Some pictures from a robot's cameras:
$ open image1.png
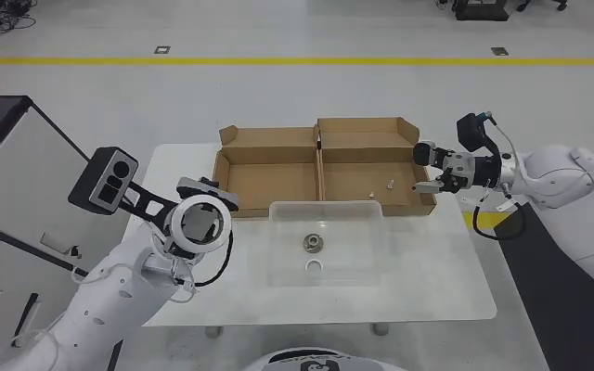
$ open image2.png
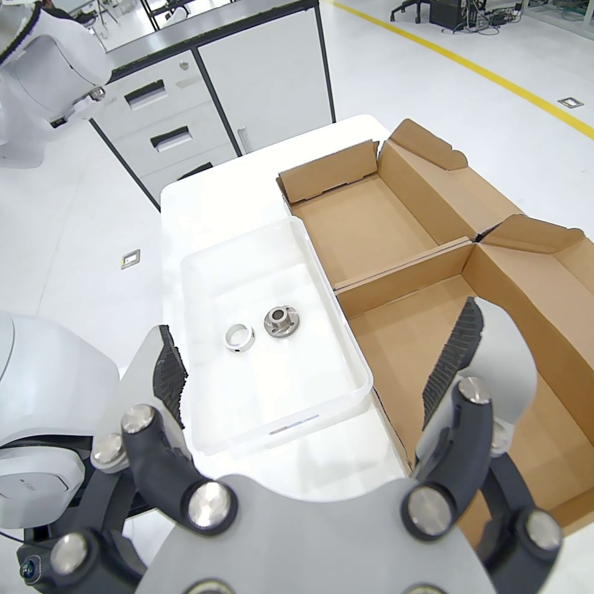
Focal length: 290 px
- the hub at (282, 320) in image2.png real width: 0.06m
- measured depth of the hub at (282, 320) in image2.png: 0.44m
